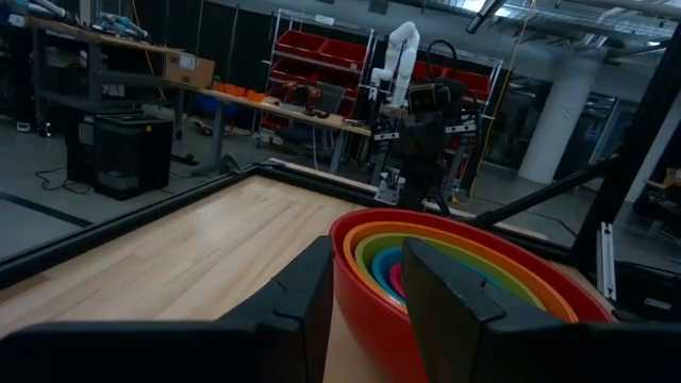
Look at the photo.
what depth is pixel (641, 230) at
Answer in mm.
about 4482 mm
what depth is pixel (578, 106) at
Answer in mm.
about 4794 mm
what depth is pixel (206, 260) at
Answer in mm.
about 438 mm
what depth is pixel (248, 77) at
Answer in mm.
about 4244 mm
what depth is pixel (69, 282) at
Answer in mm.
about 344 mm
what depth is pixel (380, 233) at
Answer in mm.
about 413 mm
